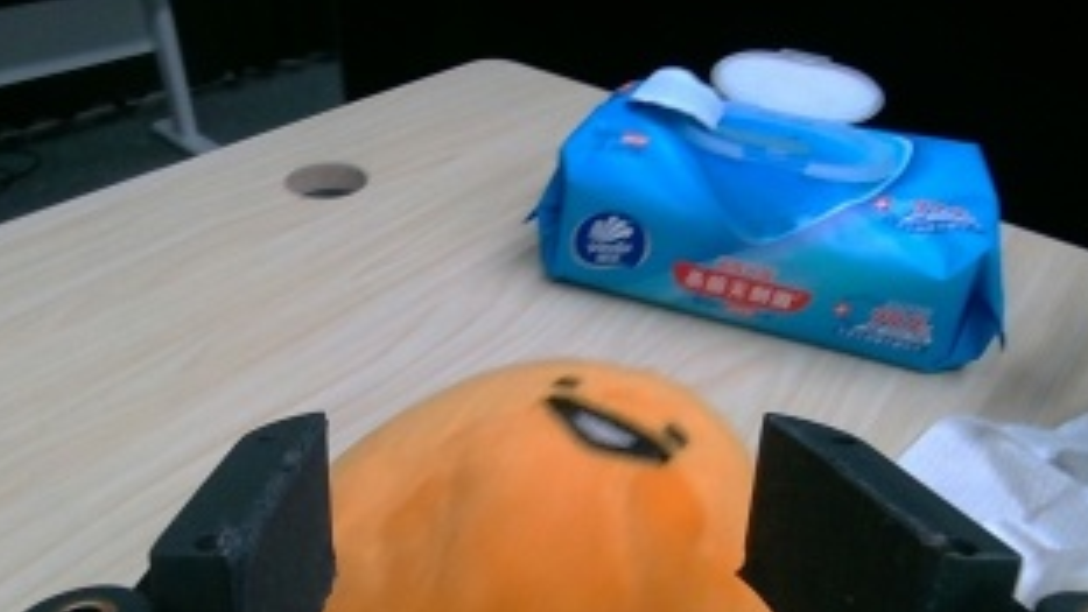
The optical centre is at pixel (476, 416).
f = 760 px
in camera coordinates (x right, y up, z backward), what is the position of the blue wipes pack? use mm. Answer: (134, 81, -321)
